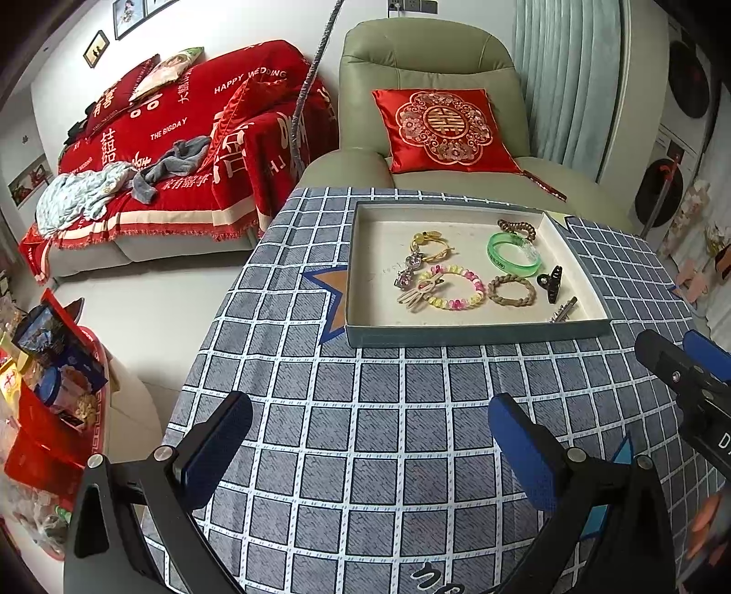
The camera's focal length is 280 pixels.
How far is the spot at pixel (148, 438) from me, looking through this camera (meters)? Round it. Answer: It's 0.53 meters away.
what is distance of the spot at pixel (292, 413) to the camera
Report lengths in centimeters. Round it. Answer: 22 centimeters or so.
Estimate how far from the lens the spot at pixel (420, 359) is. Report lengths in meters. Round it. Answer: Maybe 0.25 meters.
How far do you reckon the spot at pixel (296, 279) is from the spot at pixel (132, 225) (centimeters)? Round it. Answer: Approximately 111 centimeters.
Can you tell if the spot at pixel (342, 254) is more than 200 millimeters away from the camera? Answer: yes
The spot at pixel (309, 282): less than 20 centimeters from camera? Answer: no
